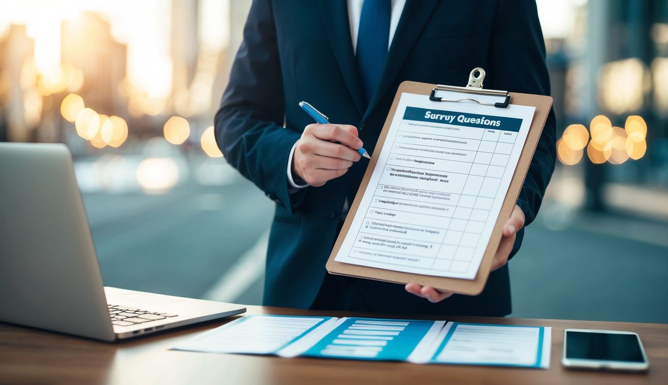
please estimate depth for the blue ballpoint pen at (324, 120) Answer: 1.46 m
What's the camera's distance to the metal clipboard clip at (472, 89)? Answer: 1.45 m
What's the camera's distance to the clipboard at (506, 206)? Answer: 1.35 m
I'd like to know the distance between the blue ballpoint pen at (324, 120) and point (433, 192). Answer: 0.19 m
